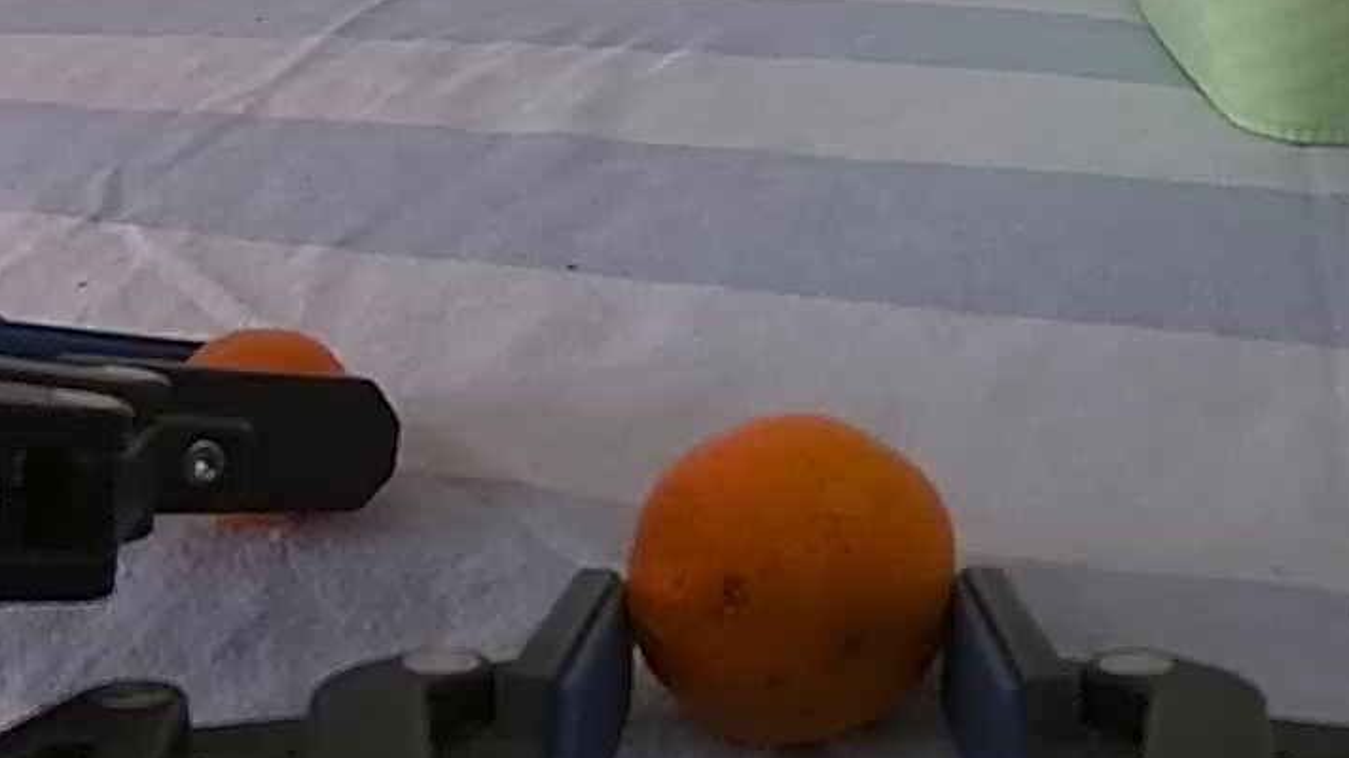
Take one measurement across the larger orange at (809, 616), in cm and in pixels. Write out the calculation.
Real size ~ 3.2 cm
Edge pixels: (731, 428), (857, 731)
Size in the image = sqrt((857 - 731)**2 + (731 - 428)**2) = 328 px
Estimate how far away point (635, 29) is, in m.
0.388
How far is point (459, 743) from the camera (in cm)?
8.8
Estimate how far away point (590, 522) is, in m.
0.194
